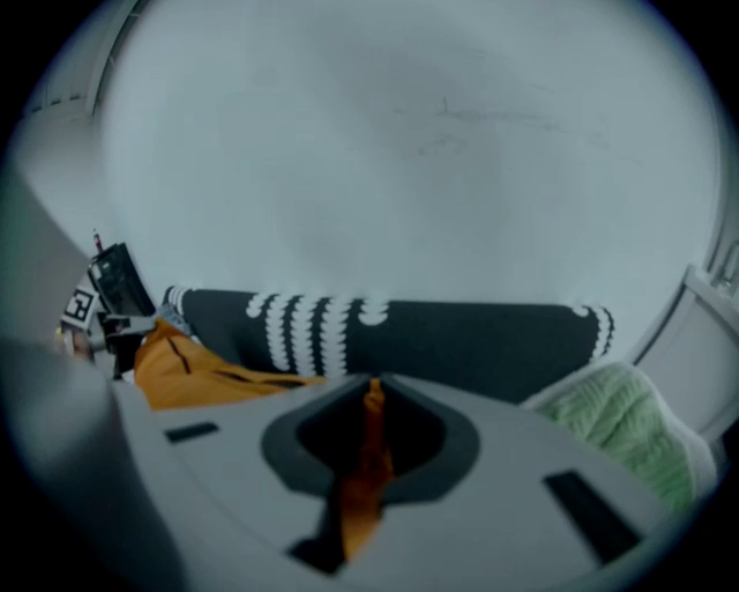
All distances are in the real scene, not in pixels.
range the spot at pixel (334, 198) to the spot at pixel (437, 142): 17 centimeters
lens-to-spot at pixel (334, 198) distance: 25 centimeters
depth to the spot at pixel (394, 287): 30 centimeters
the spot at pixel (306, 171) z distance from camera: 23 centimeters
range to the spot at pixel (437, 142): 18 centimeters
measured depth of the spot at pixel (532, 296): 25 centimeters
